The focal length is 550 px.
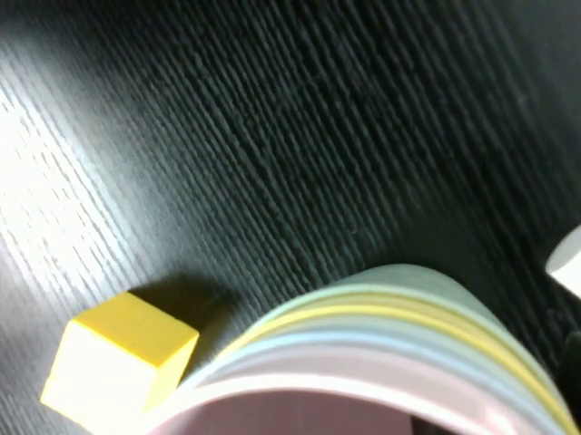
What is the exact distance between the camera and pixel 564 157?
0.574 ft

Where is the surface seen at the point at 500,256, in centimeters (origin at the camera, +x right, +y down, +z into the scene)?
(7.3, 1.1, 18.4)

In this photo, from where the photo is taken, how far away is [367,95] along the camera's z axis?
187mm

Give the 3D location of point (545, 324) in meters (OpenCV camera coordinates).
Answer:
(0.087, 0.034, 0.184)

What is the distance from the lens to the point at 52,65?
0.215 meters

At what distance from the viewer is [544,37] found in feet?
0.560

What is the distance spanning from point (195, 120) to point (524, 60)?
11.3 cm

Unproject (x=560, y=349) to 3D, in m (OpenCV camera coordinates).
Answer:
(0.092, 0.042, 0.184)

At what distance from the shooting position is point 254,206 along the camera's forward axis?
0.203 meters

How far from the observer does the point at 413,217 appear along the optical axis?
0.189 metres

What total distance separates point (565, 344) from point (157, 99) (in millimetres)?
167

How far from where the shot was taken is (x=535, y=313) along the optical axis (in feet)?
0.604

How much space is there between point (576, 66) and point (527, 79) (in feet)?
0.046

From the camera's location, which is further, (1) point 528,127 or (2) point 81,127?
(2) point 81,127

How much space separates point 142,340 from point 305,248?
0.068 meters

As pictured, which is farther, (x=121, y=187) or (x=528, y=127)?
(x=121, y=187)

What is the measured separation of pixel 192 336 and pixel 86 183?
0.074 metres

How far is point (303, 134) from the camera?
19.4cm

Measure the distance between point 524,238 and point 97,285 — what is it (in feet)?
0.532

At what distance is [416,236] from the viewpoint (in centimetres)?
19.0

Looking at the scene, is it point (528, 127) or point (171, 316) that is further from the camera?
point (171, 316)
